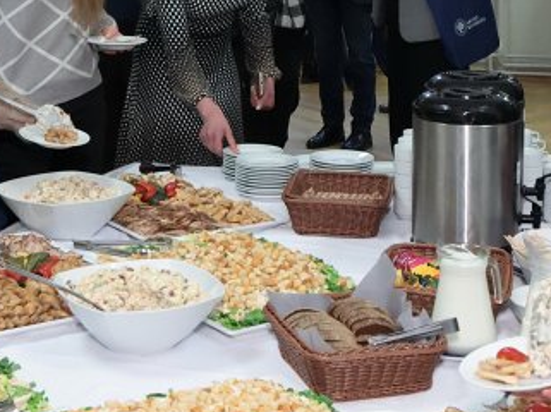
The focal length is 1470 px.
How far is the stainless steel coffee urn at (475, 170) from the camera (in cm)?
270.5
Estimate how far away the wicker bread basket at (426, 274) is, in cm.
235.0
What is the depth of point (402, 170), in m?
3.049
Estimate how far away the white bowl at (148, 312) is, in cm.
219.9
